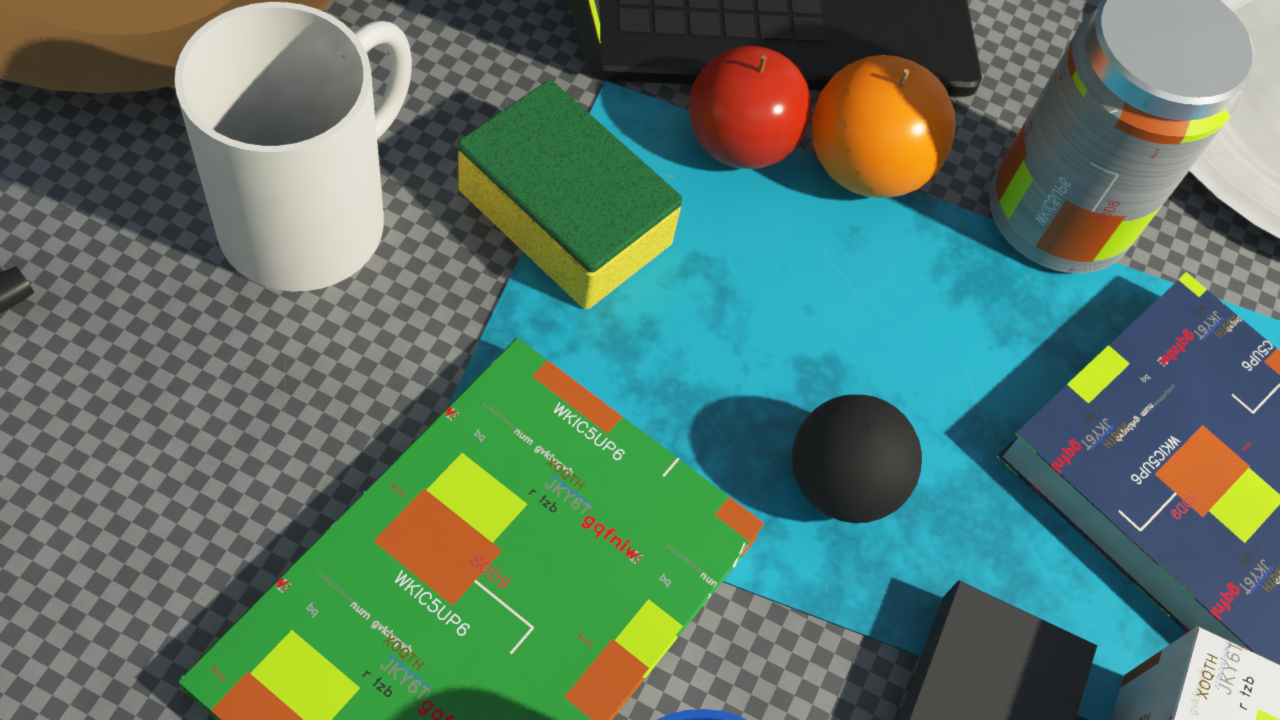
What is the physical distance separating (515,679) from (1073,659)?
0.767 ft

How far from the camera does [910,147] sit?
669 millimetres

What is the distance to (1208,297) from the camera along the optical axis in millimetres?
681

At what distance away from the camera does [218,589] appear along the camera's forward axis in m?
0.586

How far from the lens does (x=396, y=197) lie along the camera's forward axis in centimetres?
68.9

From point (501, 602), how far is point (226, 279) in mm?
210

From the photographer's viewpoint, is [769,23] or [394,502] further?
[769,23]

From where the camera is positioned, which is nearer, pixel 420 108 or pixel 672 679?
pixel 672 679

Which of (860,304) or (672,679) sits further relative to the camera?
(860,304)

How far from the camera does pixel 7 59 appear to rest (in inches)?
26.71

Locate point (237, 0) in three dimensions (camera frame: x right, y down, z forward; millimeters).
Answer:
(-211, -188, 730)

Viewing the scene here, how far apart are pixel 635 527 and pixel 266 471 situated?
0.539ft

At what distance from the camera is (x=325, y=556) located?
1.900 feet

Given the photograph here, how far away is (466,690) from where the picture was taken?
0.559 m

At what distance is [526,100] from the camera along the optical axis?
674mm

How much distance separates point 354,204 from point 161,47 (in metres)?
0.167

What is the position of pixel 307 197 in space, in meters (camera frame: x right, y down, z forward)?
(-0.142, -0.069, 0.595)
